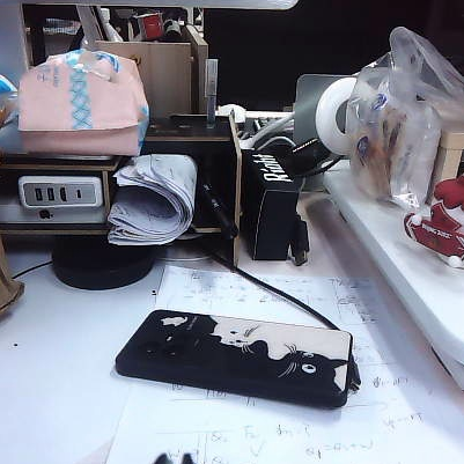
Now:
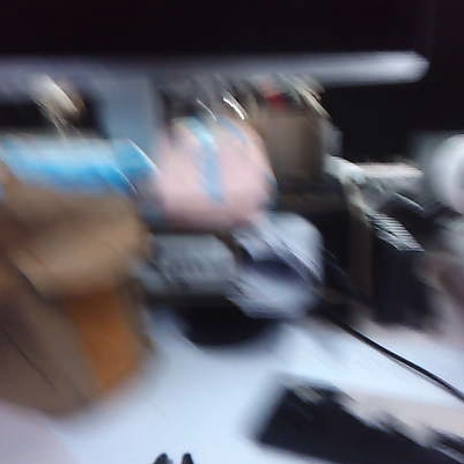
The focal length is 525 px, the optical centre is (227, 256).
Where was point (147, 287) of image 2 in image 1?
[13, 222]
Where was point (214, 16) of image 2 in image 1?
out of view
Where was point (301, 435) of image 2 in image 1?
[169, 363]
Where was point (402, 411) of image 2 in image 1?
[266, 335]
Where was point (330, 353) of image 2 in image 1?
[205, 286]
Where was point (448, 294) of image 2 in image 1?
[318, 230]
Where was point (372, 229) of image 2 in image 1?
[245, 163]
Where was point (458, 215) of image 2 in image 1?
[328, 153]
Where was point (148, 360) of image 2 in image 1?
[12, 300]
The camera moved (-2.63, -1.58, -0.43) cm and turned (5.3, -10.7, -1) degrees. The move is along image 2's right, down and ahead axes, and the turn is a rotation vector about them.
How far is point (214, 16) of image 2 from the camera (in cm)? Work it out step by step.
Same point in image 1: out of view, so can't triangulate
Estimated depth ≈ 51.9 cm
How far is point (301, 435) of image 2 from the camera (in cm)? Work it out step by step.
Same point in image 1: (169, 363)
Lens distortion: small
With the camera's turn undone = (169, 363) rotated by (-5.3, 10.7, 1) degrees = (265, 414)
Shift in x = 265 − 301 = -36 px
Pixels from centre = 265 − 227 = 38 px
Depth = (focal length × move right − pixels from centre × move ahead) ÷ shift = (525 × (-2.63) − 38 × (-0.43)) ÷ (-36) = (-1380.75 − (-16.34)) ÷ (-36) = -1364.41 ÷ (-36) = 37.9 cm
